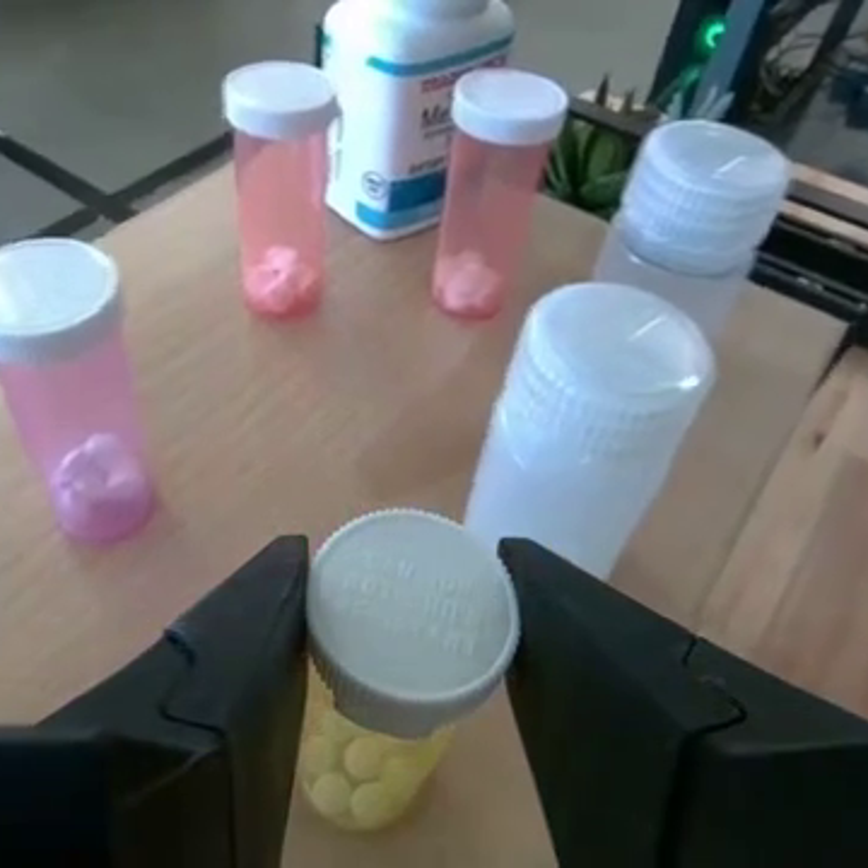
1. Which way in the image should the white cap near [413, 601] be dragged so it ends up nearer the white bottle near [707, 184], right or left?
Right.
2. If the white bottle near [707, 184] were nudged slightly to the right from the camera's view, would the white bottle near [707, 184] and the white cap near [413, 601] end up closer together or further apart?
Further apart.
